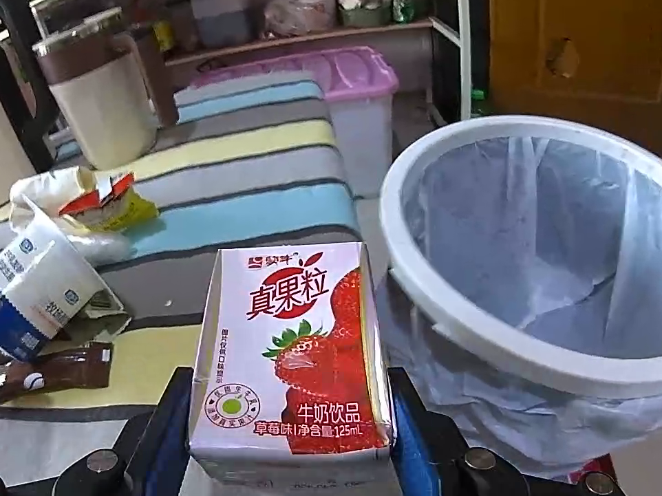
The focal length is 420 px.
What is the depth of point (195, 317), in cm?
20.8
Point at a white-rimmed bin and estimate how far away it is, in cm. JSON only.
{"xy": [558, 303], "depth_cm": 33.7}
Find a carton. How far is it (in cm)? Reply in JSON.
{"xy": [290, 405], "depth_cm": 10.3}
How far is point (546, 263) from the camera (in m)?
0.336
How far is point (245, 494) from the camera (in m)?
0.139
